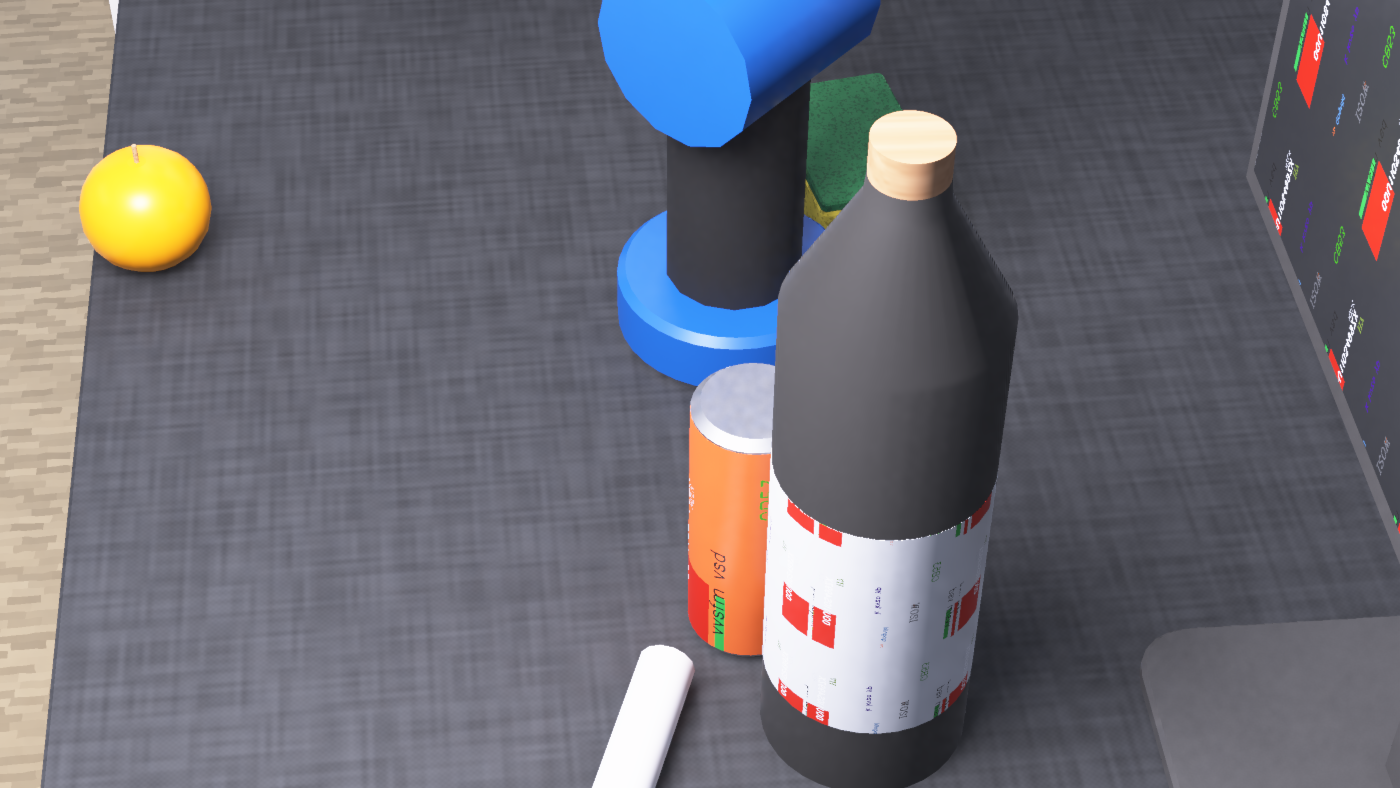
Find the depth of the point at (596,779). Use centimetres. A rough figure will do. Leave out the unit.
100

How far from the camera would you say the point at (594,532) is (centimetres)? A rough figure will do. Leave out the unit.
113

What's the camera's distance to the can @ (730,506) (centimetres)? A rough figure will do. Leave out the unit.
101

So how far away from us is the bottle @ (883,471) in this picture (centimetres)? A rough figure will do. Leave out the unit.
89

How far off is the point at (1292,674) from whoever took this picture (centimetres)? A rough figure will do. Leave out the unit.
106

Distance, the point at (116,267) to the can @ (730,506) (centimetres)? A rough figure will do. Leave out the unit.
42

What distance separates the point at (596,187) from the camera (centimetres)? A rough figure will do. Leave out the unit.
131

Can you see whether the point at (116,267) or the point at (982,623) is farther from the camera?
point at (116,267)

